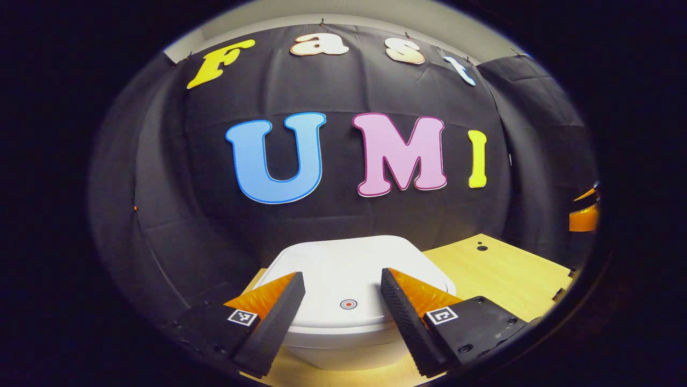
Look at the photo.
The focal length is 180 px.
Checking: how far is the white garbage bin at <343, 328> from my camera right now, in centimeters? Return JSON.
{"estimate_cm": 10.2}
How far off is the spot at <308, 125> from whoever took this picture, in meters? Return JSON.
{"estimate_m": 0.468}
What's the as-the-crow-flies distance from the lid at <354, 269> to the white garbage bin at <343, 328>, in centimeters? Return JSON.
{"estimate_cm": 9.6}
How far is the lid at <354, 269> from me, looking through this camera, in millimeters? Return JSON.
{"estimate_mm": 195}
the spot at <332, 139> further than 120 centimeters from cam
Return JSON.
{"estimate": false}
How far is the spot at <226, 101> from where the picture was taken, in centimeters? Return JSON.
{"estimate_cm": 39.9}
